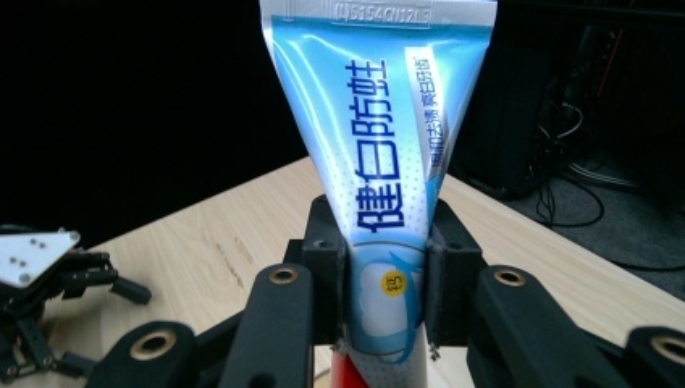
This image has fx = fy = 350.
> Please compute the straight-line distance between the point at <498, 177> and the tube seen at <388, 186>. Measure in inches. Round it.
Approximately 63 inches
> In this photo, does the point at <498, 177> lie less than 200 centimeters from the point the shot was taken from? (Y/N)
Y
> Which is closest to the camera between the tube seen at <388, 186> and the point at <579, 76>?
The tube seen at <388, 186>
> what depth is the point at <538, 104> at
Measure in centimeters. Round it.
Approximately 130 centimeters
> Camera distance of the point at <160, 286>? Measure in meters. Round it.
Approximately 0.42 meters
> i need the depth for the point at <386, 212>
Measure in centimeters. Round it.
Approximately 8 centimeters
